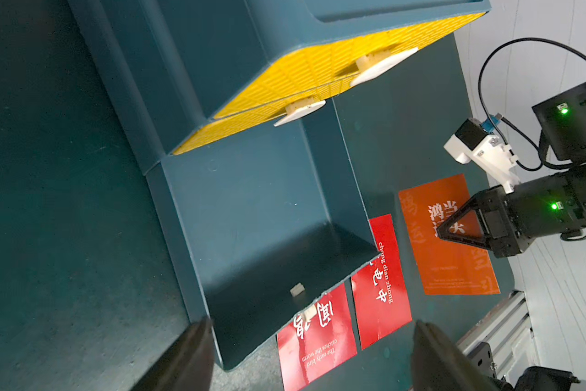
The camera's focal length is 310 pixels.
From fingertips to the orange postcard, what's the distance?
[a] 0.359m [b] 0.225m [c] 0.574m
a
